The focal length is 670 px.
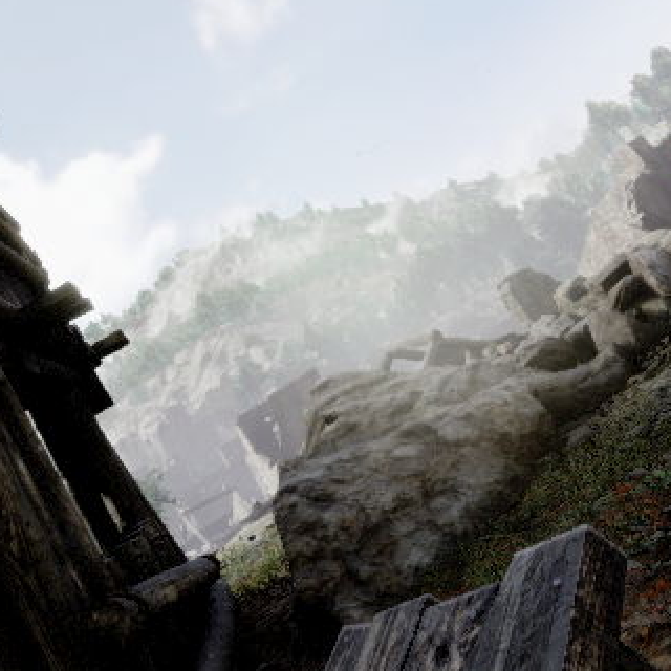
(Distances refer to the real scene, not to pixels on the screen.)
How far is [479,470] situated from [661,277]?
3812 mm

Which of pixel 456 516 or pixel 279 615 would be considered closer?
pixel 456 516

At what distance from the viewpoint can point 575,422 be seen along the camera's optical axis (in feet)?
20.4

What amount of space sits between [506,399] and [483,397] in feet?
0.60

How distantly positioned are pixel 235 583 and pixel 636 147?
3813 centimetres

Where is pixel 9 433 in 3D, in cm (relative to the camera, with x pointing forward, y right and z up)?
(397, -200, -60)

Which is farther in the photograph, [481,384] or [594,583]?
[481,384]

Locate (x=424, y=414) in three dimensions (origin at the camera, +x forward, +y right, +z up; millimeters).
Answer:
(6542, 753, -667)

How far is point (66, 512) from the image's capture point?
4008mm

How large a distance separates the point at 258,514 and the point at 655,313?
30.7 meters

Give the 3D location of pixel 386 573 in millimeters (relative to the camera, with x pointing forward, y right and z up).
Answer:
(4689, 274, -1468)

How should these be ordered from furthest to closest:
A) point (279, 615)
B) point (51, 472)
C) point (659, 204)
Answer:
point (659, 204) > point (279, 615) > point (51, 472)

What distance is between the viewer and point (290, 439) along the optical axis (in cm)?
4671

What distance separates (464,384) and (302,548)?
8.51 ft

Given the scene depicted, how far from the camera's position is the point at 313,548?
16.2 feet

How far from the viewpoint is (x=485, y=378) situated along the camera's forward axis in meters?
6.99

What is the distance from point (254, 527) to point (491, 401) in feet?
24.5

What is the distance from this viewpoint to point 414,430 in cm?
615

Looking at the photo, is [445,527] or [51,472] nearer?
[51,472]

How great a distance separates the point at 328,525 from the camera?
508 cm

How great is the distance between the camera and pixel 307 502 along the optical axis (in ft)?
17.3

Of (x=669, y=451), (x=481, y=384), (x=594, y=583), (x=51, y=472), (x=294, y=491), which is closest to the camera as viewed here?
(x=594, y=583)

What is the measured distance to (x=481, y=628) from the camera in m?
1.68
